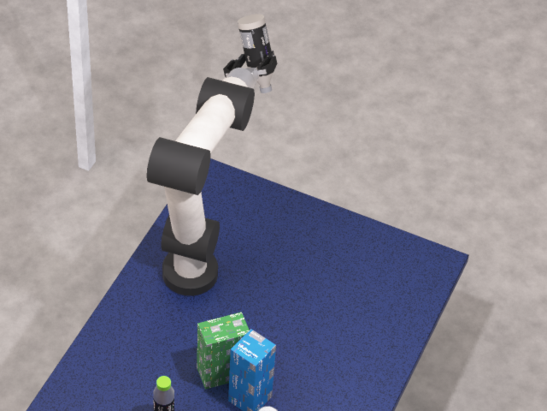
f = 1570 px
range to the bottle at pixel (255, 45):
3.80 m.
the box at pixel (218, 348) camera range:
3.41 m.
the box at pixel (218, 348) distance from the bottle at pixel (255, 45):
0.80 m.
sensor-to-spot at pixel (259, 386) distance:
3.40 m.
